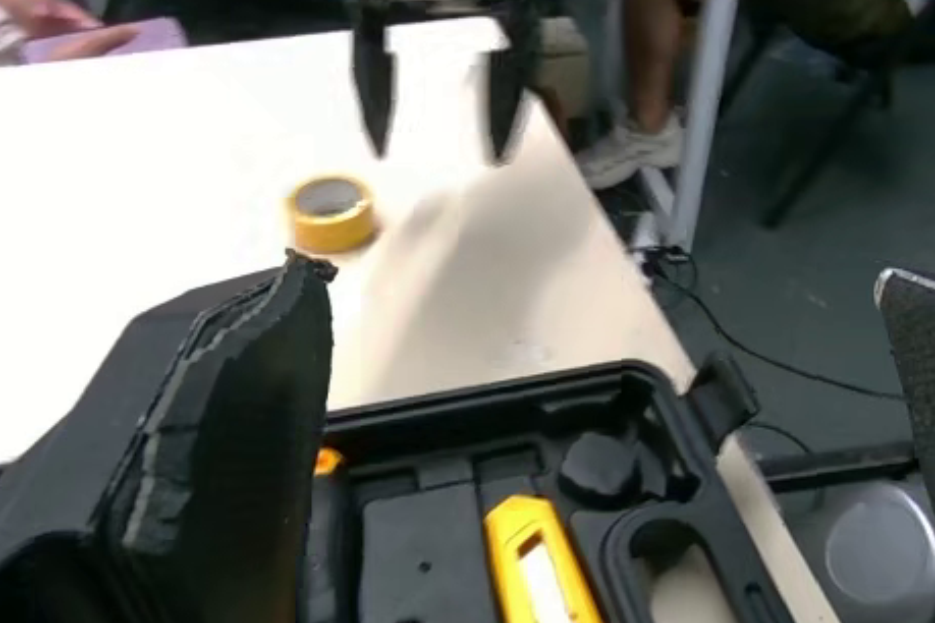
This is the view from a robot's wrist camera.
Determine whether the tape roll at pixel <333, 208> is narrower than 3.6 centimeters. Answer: No.
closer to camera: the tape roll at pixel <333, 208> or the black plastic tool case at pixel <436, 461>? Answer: black plastic tool case
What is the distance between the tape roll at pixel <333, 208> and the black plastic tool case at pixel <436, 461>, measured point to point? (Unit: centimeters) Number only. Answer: 21.8
